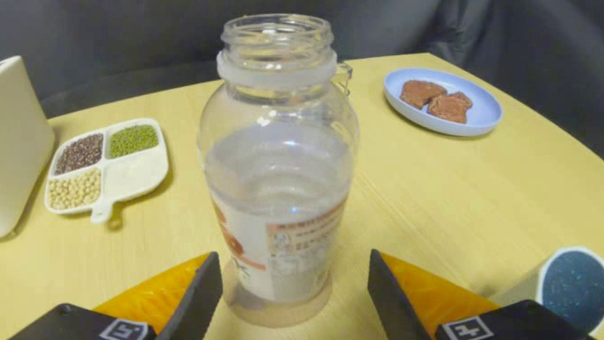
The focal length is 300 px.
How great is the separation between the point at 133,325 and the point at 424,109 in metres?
0.436

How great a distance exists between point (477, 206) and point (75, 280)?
15.45 inches

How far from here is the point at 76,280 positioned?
7.27 inches

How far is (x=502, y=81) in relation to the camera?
80.3 cm

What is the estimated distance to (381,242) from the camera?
23.9 cm

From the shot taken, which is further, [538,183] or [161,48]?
[161,48]

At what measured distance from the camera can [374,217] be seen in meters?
0.261

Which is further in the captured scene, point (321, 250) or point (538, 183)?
point (538, 183)

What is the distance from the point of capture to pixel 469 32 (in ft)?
2.302

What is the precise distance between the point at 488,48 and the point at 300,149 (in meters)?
1.007

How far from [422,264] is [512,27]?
953mm

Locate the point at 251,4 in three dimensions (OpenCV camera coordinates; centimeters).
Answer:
(-10.5, -38.2, 50.9)

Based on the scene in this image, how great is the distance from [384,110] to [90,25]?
0.584 metres

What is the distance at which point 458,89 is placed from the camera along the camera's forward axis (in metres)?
0.447

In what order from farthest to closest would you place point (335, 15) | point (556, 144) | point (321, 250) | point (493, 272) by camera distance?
point (335, 15), point (556, 144), point (493, 272), point (321, 250)

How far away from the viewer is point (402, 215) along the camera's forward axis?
0.865 ft

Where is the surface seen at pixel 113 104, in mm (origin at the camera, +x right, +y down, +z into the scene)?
(-323, -120, 422)

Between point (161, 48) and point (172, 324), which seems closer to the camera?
point (172, 324)

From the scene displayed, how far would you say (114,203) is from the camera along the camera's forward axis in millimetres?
257

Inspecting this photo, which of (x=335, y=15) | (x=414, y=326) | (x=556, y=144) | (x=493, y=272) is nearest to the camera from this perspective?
(x=414, y=326)

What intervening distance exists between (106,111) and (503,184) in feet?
1.919

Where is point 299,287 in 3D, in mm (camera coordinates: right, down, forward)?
(-2, 76, 156)

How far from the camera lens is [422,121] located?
14.40 inches
